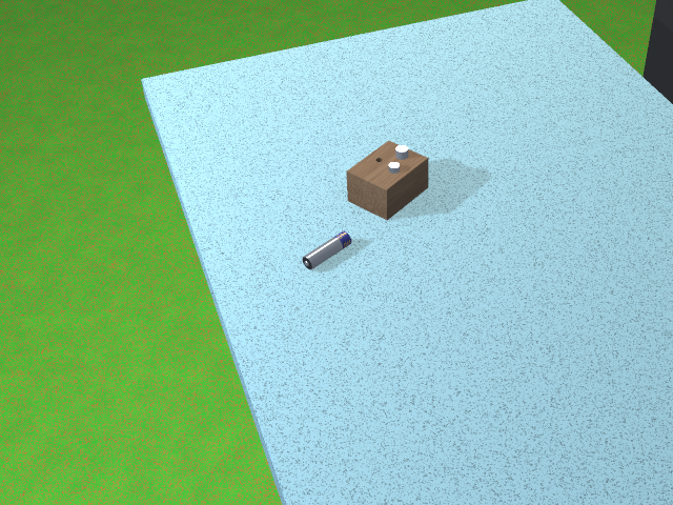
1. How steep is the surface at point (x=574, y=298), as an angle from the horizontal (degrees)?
0
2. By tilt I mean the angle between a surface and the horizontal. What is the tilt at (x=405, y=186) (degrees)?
90
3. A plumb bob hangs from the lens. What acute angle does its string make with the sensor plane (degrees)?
41
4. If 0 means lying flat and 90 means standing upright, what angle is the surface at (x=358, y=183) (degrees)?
89
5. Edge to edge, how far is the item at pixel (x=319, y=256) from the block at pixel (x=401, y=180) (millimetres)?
49
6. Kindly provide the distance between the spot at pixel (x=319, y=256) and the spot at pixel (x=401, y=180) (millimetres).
114
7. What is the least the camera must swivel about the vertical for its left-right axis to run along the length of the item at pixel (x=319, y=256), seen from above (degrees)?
43
